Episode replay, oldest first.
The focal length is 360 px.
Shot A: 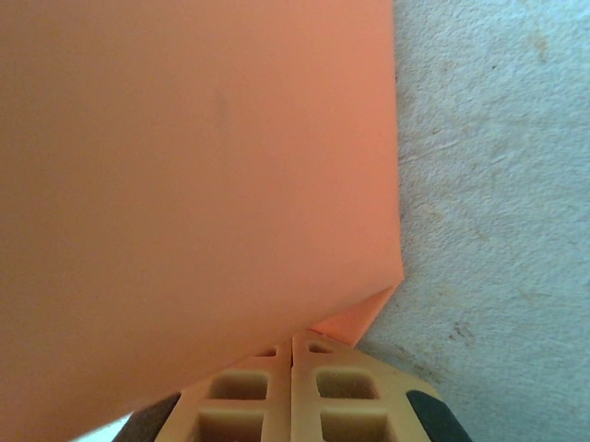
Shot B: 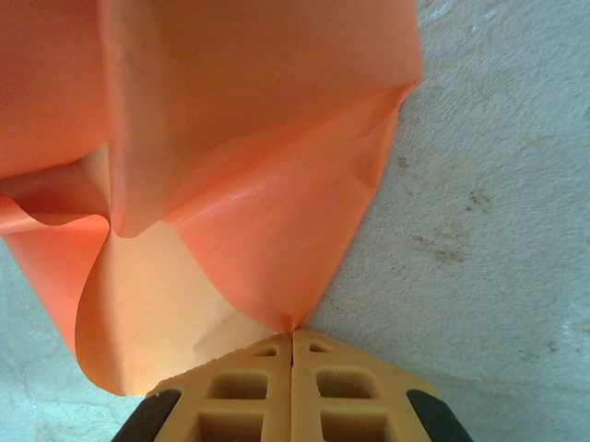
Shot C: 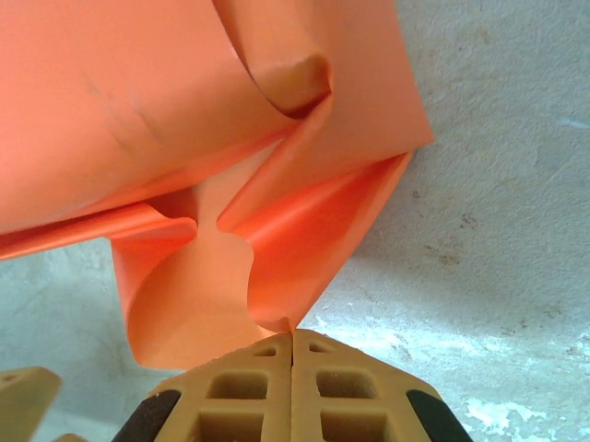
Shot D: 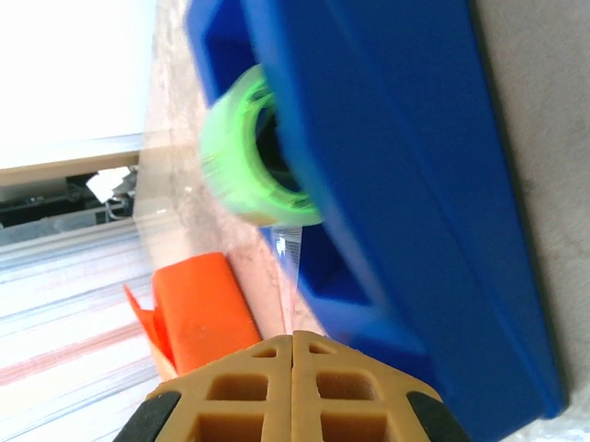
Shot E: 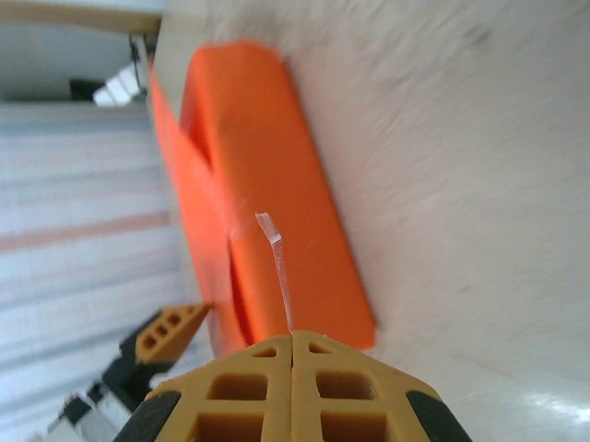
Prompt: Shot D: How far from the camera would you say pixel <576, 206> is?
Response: 9.6 cm.

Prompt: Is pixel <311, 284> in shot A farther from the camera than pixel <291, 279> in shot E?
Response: Nope.

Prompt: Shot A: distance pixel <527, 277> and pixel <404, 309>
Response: 2.4 cm.

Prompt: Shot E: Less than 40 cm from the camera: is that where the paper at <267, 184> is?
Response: Yep.

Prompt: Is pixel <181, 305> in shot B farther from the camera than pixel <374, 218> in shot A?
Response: Yep.

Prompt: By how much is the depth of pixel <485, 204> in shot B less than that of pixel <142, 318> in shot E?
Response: 71.2 cm.

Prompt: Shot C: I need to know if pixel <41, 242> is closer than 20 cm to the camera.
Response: Yep.

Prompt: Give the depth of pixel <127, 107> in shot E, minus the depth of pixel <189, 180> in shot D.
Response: 41.7 cm.

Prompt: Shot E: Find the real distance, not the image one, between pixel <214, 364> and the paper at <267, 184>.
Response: 15.7 cm.

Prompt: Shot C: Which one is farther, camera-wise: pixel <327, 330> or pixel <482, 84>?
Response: Pixel <327, 330>.

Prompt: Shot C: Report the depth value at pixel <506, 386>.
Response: 10.8 cm.

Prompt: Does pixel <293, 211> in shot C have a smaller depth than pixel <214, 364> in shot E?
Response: Nope.

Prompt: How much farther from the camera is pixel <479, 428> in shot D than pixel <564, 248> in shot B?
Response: 2.6 cm.

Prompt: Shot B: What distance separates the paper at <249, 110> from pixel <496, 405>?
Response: 8.2 cm.

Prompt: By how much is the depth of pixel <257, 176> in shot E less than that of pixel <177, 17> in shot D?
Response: 9.3 cm.

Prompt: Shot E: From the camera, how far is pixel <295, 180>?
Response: 23.0 cm.

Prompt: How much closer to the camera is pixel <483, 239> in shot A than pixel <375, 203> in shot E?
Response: 14.7 cm.

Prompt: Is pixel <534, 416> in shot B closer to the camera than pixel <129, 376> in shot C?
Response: Yep.

